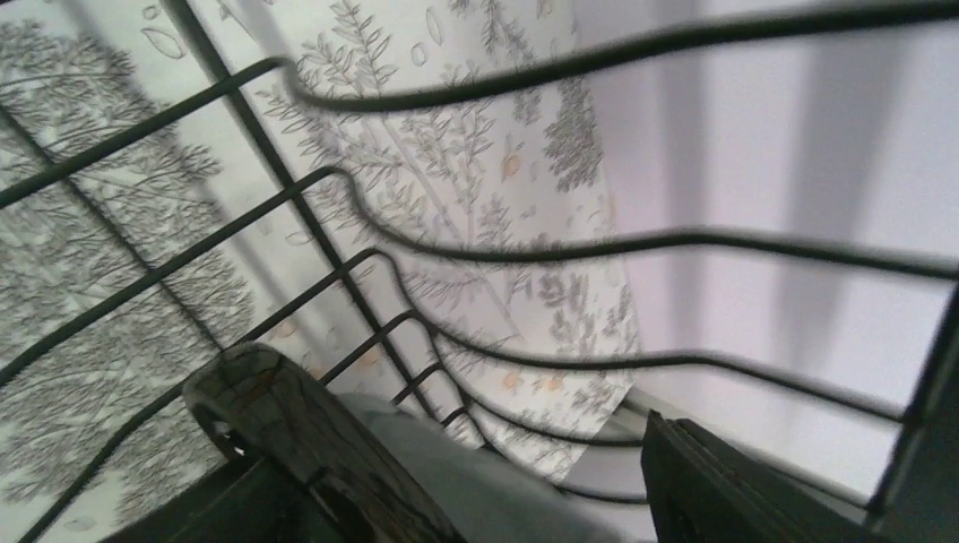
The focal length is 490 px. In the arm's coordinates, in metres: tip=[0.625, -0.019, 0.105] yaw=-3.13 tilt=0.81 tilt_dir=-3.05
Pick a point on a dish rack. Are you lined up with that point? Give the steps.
Dish rack: at (917, 491)
Going straight down, the gripper lands at: (290, 312)
Offset right in the picture ≈ 0.029 m
Offset up in the picture ≈ 0.009 m (measured in the arm's xy plane; from this camera angle, the point appears below the landing spot)
Picture right, in the arm's axes = (cos(yaw), sin(yaw)) = (cos(-3.13), sin(-3.13)) = (-1.000, -0.012)
Picture up, in the arm's axes = (-sin(yaw), cos(yaw)) = (0.012, -1.000)
Move = offset right × picture right + offset up × picture up = 0.029 × (-1.000, -0.012) + 0.009 × (0.012, -1.000) = (-0.029, -0.009) m
New position = tip + move = (0.625, -0.019) + (-0.029, -0.009) = (0.596, -0.028) m
Length of the move = √((-0.029)² + (-0.009)²) = 0.030 m
Lined up (within 0.02 m)? 0.030 ≥ 0.02, so no
